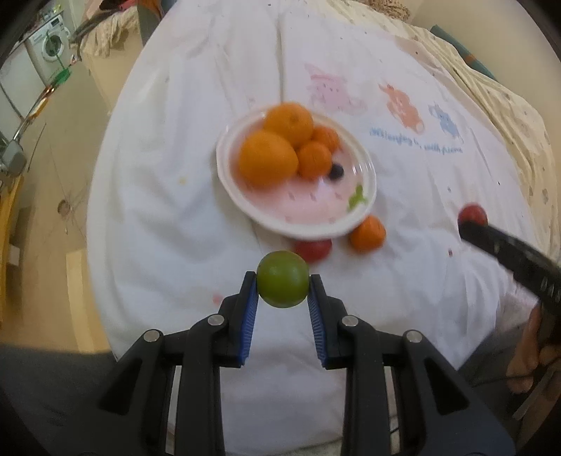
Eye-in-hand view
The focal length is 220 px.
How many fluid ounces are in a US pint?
16 fluid ounces
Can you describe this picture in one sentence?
A black gripper holds a round green fruit over a table with a white cloth, where a white plate of orange fruits sits with a couple more fruits beside it, and another gripper holds a red item at the right.
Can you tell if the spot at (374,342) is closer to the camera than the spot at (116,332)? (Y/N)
Y
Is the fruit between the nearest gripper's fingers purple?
No, it's green.
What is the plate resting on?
A white cloth with a faint colourful print
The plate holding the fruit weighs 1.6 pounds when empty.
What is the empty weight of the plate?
1.6 pounds
